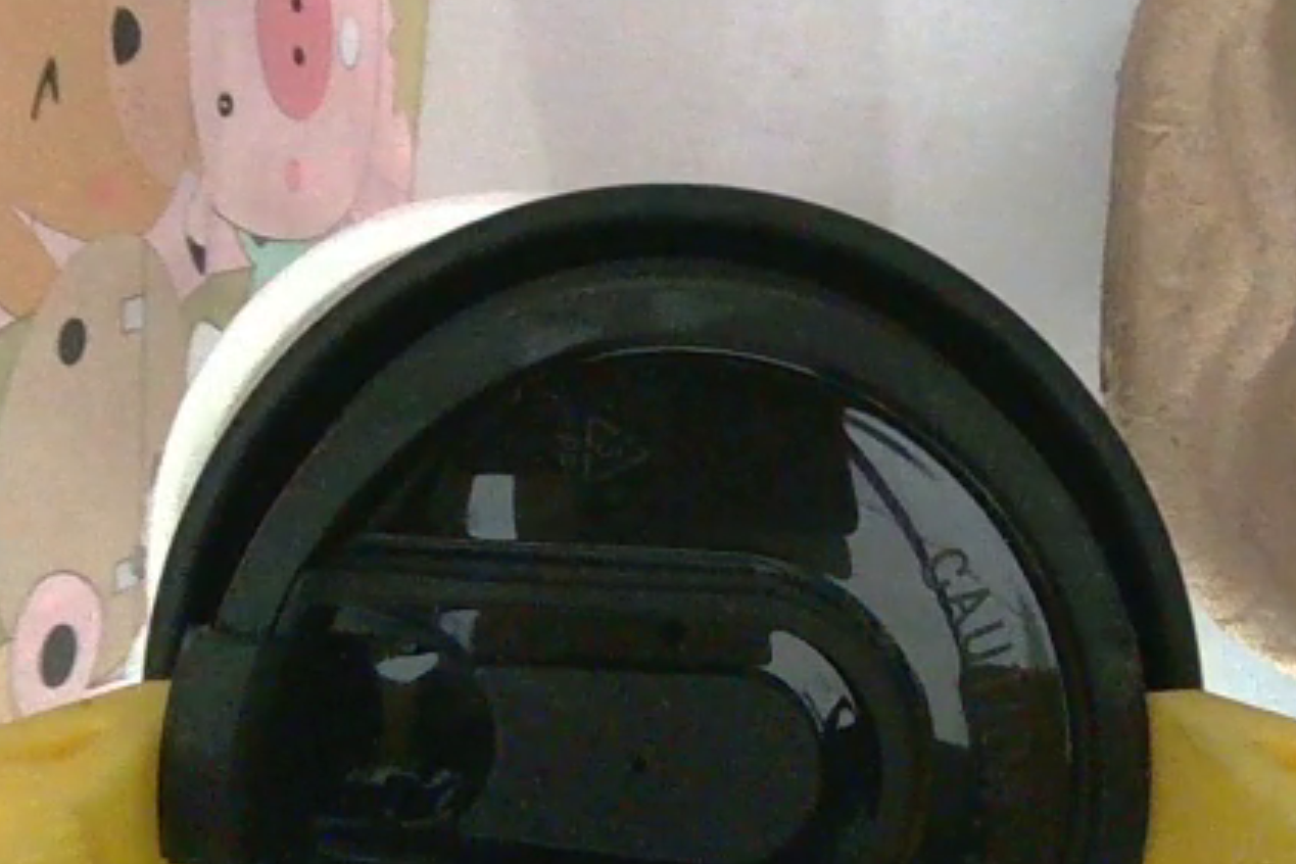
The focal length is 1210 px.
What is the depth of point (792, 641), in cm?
8.6
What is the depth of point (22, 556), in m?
0.151
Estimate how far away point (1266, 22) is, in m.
0.125
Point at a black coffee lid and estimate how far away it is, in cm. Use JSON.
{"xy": [672, 617], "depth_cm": 8.5}
